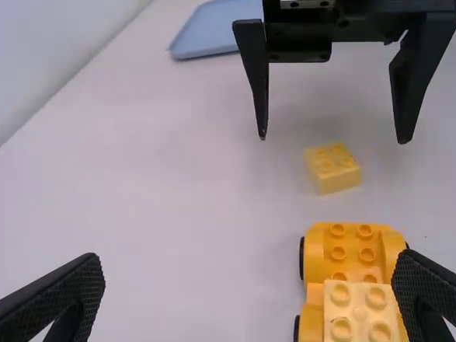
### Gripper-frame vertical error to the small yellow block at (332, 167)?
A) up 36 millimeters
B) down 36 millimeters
B

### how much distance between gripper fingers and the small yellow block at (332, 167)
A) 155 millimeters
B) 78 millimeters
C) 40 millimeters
A

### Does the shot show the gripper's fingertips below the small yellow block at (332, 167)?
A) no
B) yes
B

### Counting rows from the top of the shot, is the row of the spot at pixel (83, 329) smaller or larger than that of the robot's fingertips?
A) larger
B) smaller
A

